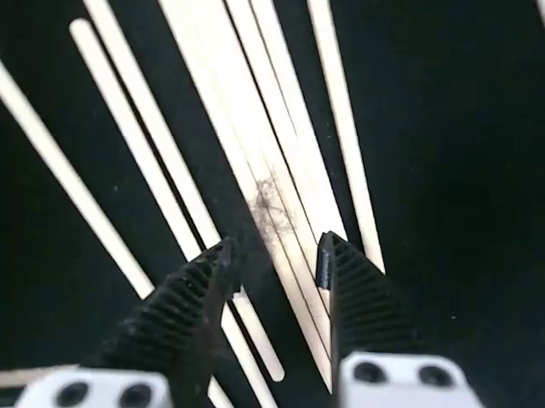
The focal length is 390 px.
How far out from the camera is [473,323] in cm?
15.7

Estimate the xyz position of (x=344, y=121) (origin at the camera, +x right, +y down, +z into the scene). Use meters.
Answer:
(0.026, -0.025, 0.129)

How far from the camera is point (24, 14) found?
114mm

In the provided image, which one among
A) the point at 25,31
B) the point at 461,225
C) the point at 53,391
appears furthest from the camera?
the point at 461,225

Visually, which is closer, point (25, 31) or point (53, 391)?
point (53, 391)

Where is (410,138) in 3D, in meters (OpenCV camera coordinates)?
(0.049, -0.020, 0.133)

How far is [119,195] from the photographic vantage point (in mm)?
131

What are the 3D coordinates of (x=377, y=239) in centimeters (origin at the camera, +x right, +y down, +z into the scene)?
(4.1, 1.5, 14.3)

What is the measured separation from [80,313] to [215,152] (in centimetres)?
7.8

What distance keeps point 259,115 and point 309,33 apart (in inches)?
1.16

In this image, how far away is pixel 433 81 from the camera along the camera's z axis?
5.06 inches

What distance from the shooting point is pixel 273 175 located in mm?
132

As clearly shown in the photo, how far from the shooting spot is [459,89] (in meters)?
0.130

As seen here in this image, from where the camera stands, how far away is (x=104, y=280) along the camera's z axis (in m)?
0.139

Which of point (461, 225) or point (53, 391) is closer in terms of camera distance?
point (53, 391)

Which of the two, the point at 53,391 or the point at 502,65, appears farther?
the point at 502,65

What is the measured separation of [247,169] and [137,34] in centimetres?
5.3

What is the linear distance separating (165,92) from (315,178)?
57 mm

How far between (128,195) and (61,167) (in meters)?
0.022

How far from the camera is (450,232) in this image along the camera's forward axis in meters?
0.144

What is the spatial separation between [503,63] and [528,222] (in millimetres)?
60

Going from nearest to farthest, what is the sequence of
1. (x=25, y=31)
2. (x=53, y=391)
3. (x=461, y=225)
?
(x=53, y=391) < (x=25, y=31) < (x=461, y=225)

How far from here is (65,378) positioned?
0.073 metres
